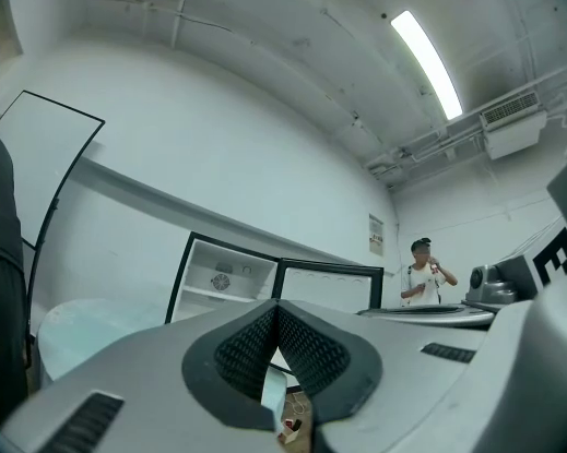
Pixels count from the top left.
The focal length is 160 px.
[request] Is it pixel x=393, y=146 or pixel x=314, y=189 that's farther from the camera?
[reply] Pixel x=393, y=146 is further away.
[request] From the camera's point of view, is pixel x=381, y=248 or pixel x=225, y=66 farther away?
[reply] I'd go with pixel x=381, y=248.
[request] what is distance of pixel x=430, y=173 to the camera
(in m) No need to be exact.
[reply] It's about 2.2 metres away.
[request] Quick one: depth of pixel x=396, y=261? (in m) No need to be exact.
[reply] 2.4 metres or so.
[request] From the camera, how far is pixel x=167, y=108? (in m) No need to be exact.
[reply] I'd estimate 1.0 metres.
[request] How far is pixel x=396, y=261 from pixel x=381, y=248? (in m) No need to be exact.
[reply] Somewhere around 0.5 metres.
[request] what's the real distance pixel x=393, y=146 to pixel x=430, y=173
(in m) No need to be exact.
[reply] ~0.9 metres
